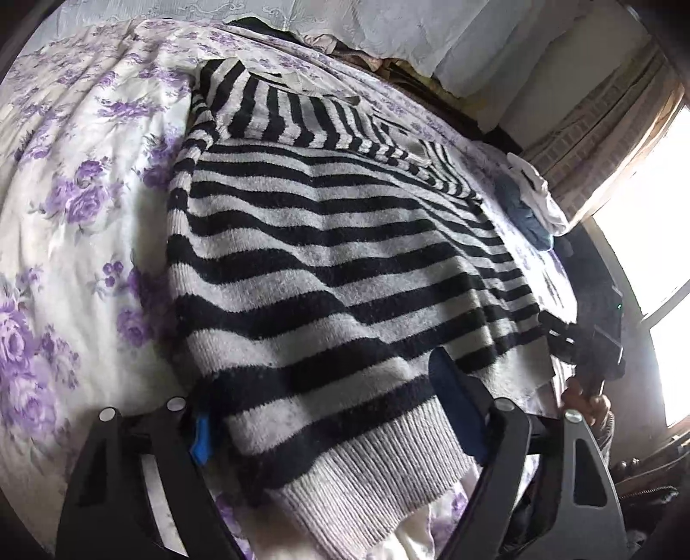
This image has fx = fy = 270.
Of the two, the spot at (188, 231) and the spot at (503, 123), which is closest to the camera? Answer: the spot at (188, 231)
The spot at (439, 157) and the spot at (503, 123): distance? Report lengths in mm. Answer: 802 mm
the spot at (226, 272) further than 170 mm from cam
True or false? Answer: false
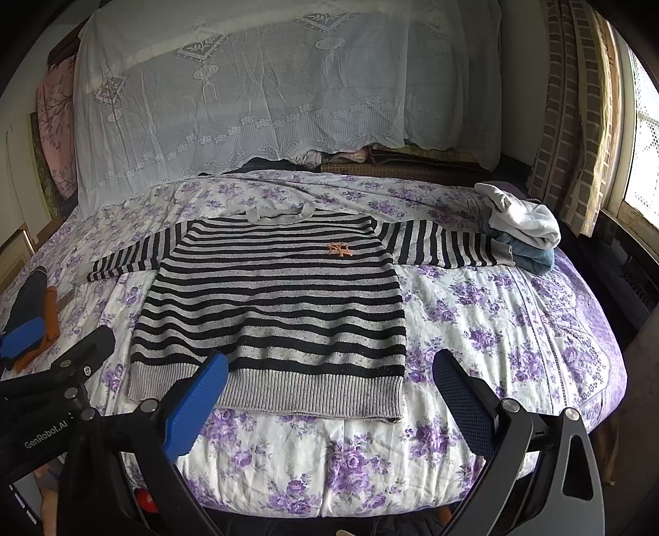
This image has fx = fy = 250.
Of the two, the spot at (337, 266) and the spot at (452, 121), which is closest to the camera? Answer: the spot at (337, 266)
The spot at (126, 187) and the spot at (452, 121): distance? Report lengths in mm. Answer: 1307 mm
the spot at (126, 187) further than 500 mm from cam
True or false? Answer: true
